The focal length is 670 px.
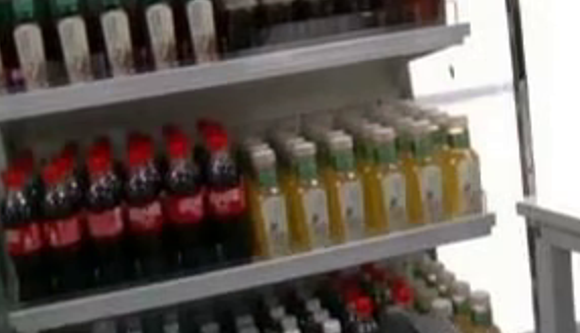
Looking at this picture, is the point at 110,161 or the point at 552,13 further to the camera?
the point at 552,13

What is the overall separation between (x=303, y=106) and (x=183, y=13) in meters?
0.439

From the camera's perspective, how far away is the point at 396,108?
4.746 ft

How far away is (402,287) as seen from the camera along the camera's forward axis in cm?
127.0

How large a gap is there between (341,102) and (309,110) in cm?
7.9

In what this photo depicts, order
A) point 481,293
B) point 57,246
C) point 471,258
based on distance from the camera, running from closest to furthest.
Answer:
point 57,246 → point 481,293 → point 471,258

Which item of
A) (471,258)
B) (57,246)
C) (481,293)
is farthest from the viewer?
(471,258)

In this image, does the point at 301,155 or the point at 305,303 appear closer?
the point at 301,155

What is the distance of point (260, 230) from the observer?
118.1cm

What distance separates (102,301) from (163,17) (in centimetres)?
48.9

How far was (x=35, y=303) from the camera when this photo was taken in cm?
108.7

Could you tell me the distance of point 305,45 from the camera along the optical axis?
1174mm

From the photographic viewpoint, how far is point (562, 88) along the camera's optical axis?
192.8cm

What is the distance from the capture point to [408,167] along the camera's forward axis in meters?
1.224

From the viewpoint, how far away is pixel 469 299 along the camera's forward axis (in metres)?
1.257

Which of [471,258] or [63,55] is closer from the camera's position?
[63,55]

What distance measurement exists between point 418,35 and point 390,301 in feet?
1.578

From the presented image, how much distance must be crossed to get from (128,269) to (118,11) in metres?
0.438

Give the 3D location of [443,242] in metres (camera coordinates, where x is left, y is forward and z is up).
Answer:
(-0.272, 1.233, -0.137)

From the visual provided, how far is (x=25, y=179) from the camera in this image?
1097mm

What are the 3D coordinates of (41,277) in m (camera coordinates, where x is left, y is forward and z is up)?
(0.420, 1.099, -0.186)

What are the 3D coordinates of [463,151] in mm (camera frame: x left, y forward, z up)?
(-312, 1256, 27)

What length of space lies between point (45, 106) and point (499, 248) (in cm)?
125.9
